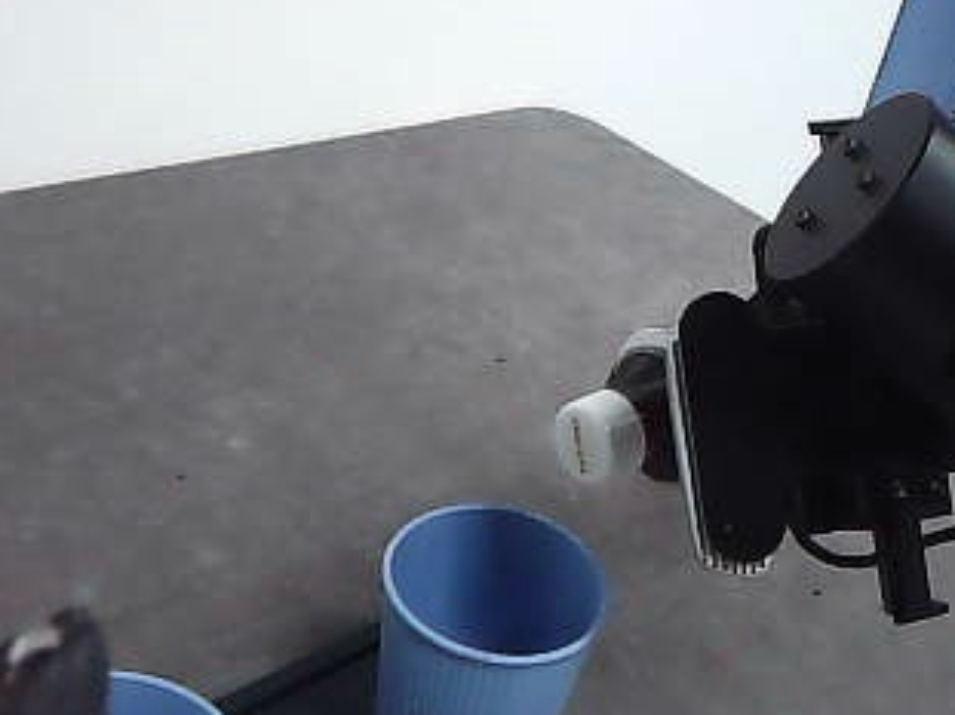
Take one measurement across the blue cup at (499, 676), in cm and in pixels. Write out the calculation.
True size ≈ 7.1 cm
Edges: (377, 668), (573, 681)
Apparent size = sqrt((573 - 377)^2 + (681 - 668)^2) = 196 px
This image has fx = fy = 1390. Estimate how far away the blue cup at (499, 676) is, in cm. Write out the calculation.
Distance = focal length * true size / apparent size = 1390 * 7.1 / 196 = 50.4 cm
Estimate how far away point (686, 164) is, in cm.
150.8
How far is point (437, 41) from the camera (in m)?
1.115
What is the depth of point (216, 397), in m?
0.753
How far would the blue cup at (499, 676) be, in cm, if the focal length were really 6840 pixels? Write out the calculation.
Distance = focal length * true size / apparent size = 6840 * 7.1 / 196 = 247.8 cm
